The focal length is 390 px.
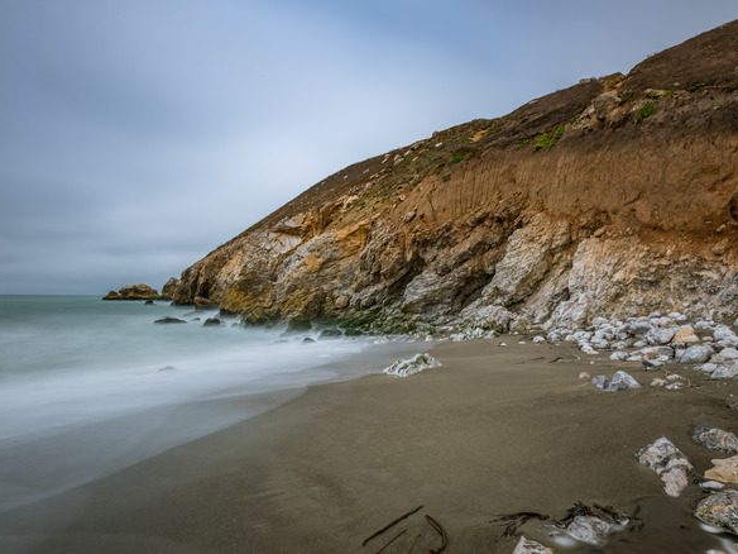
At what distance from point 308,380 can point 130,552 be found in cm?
507

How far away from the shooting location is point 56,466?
3864 mm

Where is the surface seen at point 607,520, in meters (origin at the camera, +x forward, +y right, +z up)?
(2.20, 1.32, -1.35)

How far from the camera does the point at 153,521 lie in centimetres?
272

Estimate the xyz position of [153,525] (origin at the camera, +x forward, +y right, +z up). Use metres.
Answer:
(2.68, -1.53, -1.76)

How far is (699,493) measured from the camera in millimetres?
2340

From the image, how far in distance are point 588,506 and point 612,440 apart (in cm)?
102

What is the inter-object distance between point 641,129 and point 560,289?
16.7ft

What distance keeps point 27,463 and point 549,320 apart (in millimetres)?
10762

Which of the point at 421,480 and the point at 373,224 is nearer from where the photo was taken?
the point at 421,480

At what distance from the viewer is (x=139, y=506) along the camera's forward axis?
294 cm

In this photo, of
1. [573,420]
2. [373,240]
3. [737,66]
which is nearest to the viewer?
[573,420]

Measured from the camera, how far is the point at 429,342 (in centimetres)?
1134

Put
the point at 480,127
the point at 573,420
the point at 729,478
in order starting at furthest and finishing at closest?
the point at 480,127, the point at 573,420, the point at 729,478

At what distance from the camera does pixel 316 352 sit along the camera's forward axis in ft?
38.3

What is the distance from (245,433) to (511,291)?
9830 millimetres

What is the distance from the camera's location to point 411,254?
16.0 meters

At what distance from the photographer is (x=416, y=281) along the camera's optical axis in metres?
15.4

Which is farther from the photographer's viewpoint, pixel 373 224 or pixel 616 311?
pixel 373 224

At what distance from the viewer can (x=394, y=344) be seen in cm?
1179

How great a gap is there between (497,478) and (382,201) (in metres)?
18.6

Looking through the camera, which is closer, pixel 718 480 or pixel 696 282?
pixel 718 480

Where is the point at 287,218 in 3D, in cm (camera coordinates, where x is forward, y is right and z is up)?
(2804, -601, 430)
